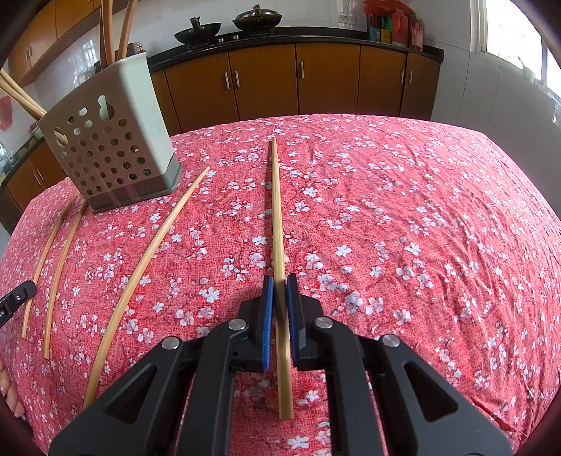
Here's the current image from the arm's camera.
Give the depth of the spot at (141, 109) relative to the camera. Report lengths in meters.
about 0.133 meters
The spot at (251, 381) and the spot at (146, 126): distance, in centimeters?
about 20.2 centimeters
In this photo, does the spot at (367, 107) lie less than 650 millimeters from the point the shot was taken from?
no
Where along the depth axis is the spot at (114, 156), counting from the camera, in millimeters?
about 152 millimeters
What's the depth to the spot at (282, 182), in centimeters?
about 19.4 centimeters
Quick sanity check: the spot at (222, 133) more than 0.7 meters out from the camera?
no
